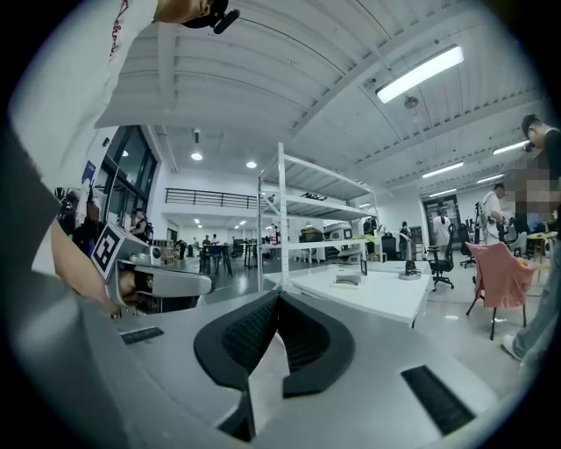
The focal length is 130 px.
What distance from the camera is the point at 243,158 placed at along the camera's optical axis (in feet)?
17.61

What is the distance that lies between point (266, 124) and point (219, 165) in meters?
4.96

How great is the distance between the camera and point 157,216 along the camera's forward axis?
15.922 ft

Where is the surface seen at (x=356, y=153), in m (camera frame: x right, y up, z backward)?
(1.687, 1.555, -2.517)

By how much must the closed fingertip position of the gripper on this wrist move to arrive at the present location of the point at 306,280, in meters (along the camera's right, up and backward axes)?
(0.195, -0.358, -0.804)

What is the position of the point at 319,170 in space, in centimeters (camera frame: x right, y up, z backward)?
(43.7, 59.7, -139.6)

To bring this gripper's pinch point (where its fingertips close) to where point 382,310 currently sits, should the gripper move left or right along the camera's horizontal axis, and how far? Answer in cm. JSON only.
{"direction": "right", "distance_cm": 38.9}

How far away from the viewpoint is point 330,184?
181.5 centimetres

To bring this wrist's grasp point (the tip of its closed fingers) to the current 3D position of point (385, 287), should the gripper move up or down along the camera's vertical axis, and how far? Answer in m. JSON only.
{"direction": "down", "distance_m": 0.298}

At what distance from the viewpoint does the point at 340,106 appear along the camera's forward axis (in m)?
1.44

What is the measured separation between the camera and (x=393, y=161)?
2574mm

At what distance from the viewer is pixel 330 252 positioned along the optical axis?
181.73 inches

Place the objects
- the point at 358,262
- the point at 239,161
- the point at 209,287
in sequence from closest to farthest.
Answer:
the point at 209,287, the point at 358,262, the point at 239,161

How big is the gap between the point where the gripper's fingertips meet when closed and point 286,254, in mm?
932

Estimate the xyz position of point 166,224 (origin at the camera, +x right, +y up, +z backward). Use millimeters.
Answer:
(-6036, -66, -5715)

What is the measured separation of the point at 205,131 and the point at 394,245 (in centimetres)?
675.6

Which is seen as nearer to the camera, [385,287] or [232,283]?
[385,287]

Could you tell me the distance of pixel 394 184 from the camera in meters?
3.52

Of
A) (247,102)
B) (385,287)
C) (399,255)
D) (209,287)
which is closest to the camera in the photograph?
(209,287)

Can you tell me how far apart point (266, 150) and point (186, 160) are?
3.88 meters

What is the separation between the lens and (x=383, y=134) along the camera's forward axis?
1826 millimetres

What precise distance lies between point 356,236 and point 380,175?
9.730 ft

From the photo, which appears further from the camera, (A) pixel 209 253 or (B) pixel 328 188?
(A) pixel 209 253

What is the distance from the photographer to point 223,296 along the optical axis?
67.72 inches

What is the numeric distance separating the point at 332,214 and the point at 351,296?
1.45 metres

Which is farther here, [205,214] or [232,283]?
[205,214]

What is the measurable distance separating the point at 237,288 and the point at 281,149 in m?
2.15
